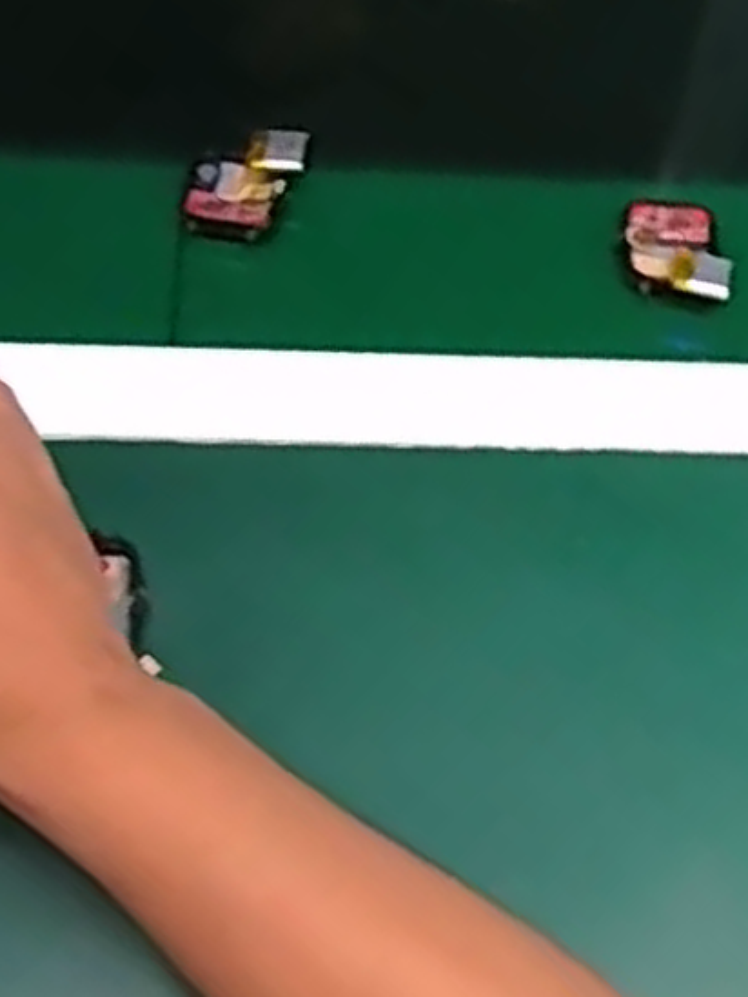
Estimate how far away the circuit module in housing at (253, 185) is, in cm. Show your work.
Opposite edges: (189, 171), (305, 171)
Physical size ≈ 4.5 cm
Size in the image = 305 − 189 = 116 px
Focal length ≈ 1380 px
Depth = focal length × physical size ÷ size in the image = 1380 × 4.5 ÷ 116 = 53.5 cm
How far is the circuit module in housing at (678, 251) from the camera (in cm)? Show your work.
Opposite edges: (625, 260), (732, 261)
Physical size ≈ 4.1 cm
Size in the image = √((732 − 625)² + (261 − 260)²) = 107 px
Depth = focal length × physical size ÷ size in the image = 1380 × 4.1 ÷ 107 = 52.9 cm
